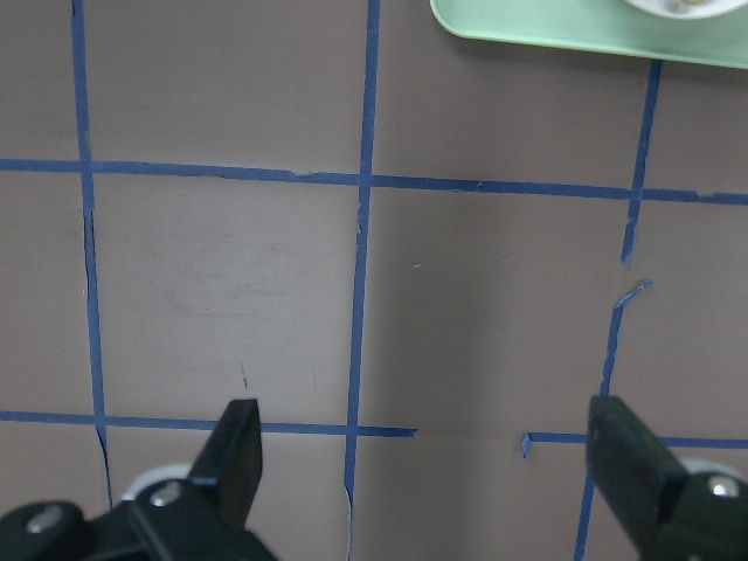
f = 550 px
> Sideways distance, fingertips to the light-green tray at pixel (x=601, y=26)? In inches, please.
Right 6.3in
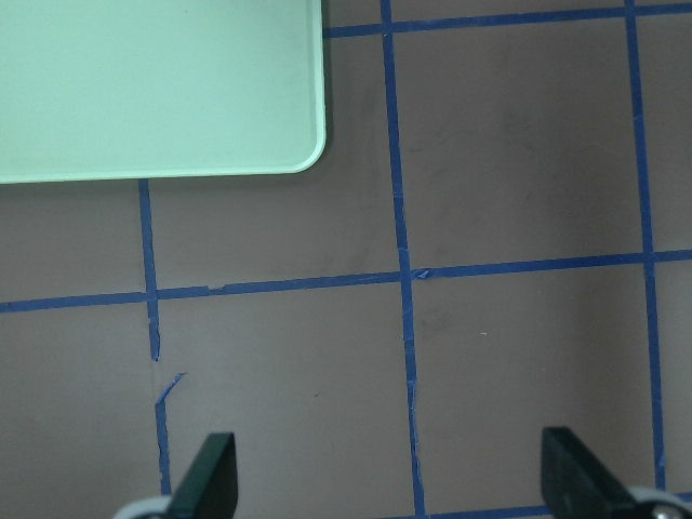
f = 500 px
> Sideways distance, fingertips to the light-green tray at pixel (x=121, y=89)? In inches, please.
Left 9.1in
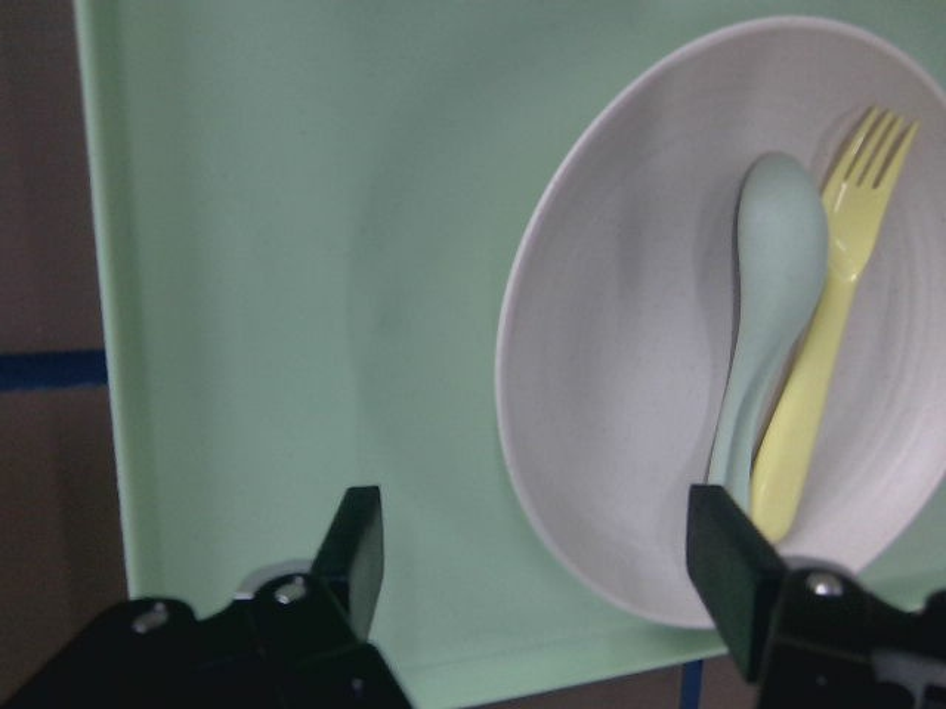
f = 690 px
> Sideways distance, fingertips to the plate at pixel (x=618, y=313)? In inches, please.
Right 1.2in
